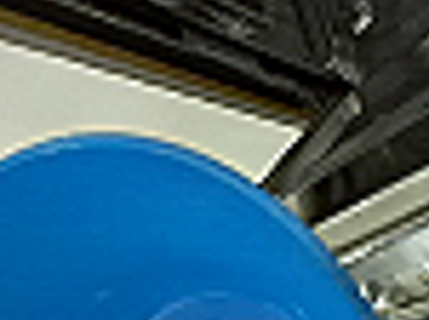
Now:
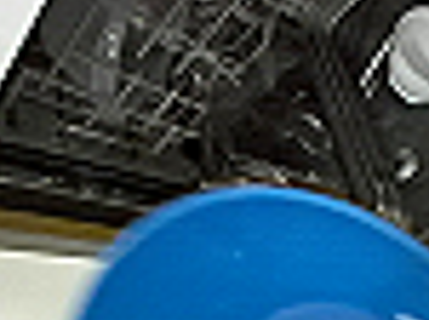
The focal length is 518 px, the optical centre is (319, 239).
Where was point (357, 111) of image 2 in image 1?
out of view
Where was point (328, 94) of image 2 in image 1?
out of view
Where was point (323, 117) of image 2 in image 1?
out of view
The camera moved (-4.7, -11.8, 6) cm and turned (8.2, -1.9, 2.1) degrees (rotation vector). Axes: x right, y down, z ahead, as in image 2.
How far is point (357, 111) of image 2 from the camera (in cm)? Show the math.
Same point in image 1: out of view, so can't triangulate
Estimated depth ~ 74.4 cm
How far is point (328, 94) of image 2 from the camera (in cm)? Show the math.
Same point in image 1: out of view, so can't triangulate
Estimated depth ~ 72.4 cm
